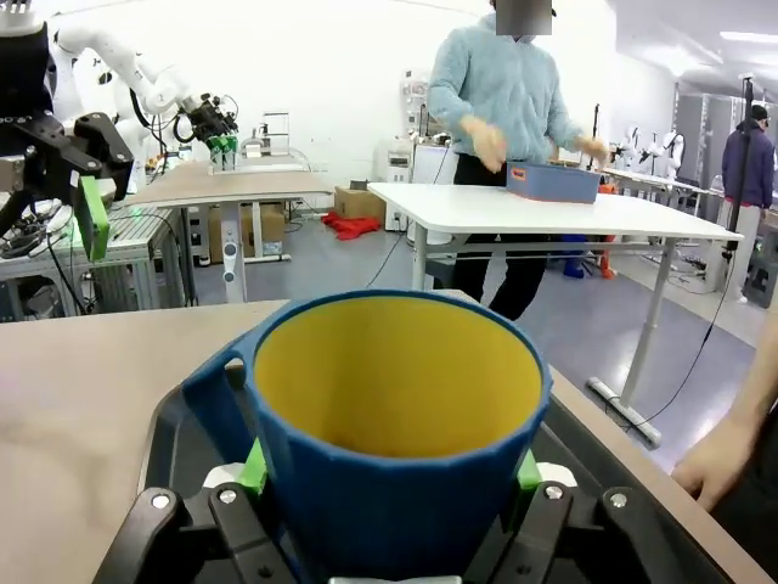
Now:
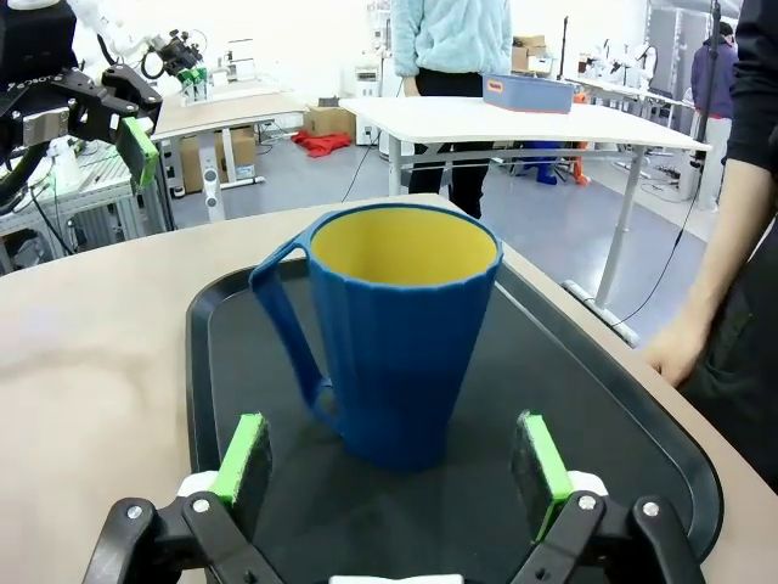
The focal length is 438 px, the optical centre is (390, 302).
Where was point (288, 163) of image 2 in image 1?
[316, 243]
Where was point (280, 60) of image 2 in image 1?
[314, 138]
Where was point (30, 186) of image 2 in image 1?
[48, 233]
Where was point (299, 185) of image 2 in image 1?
[325, 266]
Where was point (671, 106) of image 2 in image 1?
[698, 195]
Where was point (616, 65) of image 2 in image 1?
[645, 154]
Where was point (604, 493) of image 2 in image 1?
on the gripper
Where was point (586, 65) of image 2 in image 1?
[615, 154]
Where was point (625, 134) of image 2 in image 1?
[658, 226]
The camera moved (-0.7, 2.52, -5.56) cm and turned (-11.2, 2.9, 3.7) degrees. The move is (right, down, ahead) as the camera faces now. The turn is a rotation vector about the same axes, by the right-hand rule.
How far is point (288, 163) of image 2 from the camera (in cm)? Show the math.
Same point in image 1: (316, 243)
Lens distortion: small
Without the rotation = (316, 243) rotated by (11.2, -2.9, -3.7) degrees = (282, 157)
Disparity in x = 282 - 288 = -6 px, too small to triangulate
Depth by eye ≈ 351.2 cm
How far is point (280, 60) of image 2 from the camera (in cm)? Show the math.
Same point in image 1: (314, 138)
Lens distortion: too large to triangulate
Depth by eye ≈ 375.0 cm
